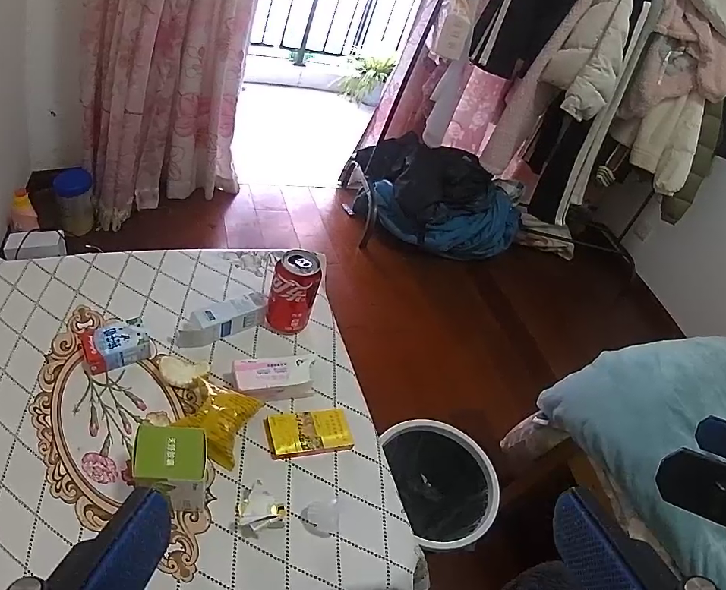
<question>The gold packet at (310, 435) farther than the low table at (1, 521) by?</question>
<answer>7.7 inches.</answer>
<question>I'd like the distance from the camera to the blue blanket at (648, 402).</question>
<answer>24.8 inches.</answer>
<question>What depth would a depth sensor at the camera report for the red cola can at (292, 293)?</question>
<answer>23.6 inches.</answer>
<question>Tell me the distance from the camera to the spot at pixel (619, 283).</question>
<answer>82.0 inches.</answer>
